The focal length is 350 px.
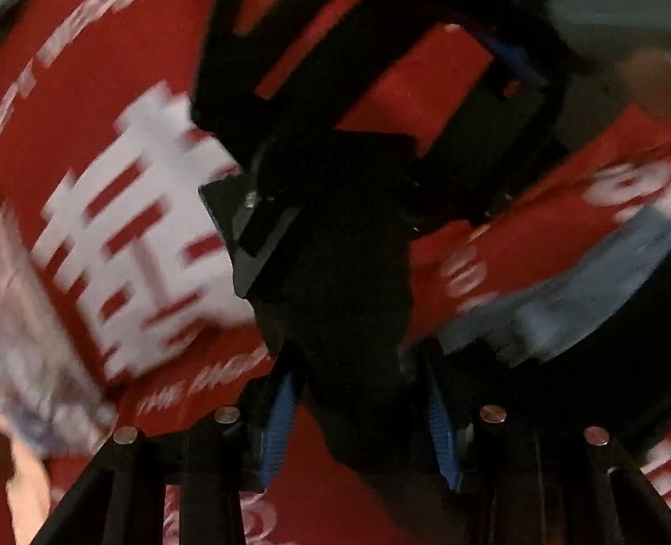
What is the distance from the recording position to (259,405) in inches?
3.51

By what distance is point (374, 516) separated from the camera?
0.777 feet

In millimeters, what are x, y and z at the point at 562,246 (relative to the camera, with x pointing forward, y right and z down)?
(310, 236, -25)

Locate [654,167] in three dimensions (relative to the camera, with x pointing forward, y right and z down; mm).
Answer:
(291, 403, -129)

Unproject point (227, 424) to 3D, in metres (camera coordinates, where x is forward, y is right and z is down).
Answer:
(0.082, -0.029, 0.039)

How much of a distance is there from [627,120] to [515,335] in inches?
11.77

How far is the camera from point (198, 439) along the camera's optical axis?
0.251 feet

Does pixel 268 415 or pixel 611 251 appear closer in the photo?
pixel 268 415

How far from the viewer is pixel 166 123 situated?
0.981ft

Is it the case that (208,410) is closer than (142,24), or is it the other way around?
(142,24)

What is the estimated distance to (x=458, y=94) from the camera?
0.280 meters

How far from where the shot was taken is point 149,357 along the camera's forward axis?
420mm

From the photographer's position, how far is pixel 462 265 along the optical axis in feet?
1.201

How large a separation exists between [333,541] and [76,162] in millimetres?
463

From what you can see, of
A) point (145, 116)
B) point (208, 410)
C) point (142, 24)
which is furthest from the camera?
point (208, 410)

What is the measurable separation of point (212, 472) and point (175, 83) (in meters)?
0.335

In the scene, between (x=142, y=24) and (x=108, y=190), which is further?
(x=108, y=190)

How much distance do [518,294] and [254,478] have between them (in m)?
0.264

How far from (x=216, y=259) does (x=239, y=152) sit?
11.13 inches

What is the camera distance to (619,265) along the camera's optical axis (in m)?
0.230

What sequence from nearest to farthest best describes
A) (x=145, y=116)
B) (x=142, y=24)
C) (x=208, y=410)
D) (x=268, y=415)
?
1. (x=268, y=415)
2. (x=142, y=24)
3. (x=145, y=116)
4. (x=208, y=410)

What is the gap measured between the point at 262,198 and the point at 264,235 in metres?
0.014

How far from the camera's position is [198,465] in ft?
0.225
